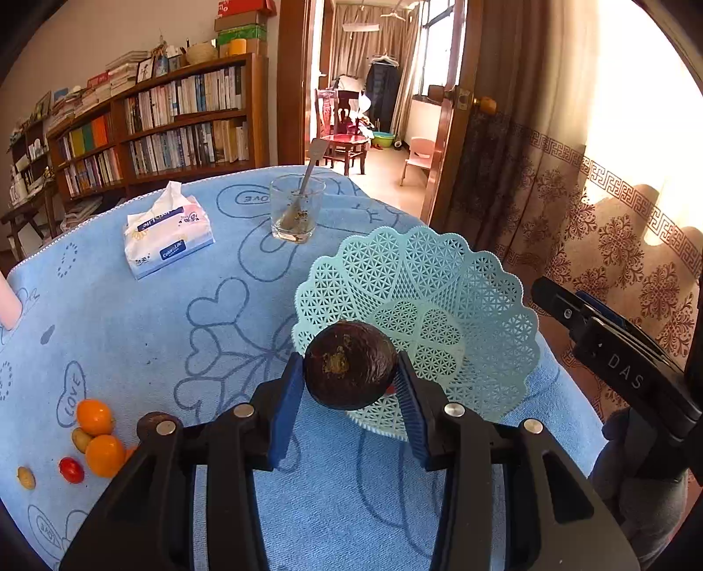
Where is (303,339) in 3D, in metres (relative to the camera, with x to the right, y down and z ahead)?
(-0.035, 0.038, 0.205)

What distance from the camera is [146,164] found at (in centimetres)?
103.7

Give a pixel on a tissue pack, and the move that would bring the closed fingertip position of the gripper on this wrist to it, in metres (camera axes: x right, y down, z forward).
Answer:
[167,233], offset (-0.231, -0.107, 0.154)

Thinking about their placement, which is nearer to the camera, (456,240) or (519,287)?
(519,287)

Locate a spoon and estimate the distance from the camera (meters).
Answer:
[297, 211], 0.324 meters

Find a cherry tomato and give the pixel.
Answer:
(71,470)

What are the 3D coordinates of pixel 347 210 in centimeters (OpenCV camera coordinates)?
(-0.2, -12.5, 41.2)

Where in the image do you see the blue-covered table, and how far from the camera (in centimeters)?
(176, 334), 23.3 centimeters

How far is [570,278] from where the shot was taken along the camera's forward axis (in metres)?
0.53

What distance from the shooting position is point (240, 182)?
1.420ft

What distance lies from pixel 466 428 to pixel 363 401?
0.05m

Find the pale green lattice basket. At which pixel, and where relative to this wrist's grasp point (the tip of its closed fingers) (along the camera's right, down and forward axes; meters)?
(440,281), offset (0.099, -0.043, 0.151)

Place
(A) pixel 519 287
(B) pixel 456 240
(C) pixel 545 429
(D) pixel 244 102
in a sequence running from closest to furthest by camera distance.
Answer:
(C) pixel 545 429 → (A) pixel 519 287 → (B) pixel 456 240 → (D) pixel 244 102

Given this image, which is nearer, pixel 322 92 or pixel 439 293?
pixel 439 293

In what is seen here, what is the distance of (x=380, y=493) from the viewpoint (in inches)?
6.18

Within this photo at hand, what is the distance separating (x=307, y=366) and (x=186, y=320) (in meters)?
0.20

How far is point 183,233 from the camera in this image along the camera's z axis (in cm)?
29.9

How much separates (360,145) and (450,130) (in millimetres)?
2482

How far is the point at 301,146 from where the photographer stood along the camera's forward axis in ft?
4.01

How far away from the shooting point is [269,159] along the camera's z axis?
1231mm

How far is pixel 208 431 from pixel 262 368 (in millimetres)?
161

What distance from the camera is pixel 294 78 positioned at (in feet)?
3.21

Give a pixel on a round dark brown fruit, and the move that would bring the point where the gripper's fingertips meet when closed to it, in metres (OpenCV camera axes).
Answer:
(352,365), offset (0.002, -0.004, -0.022)
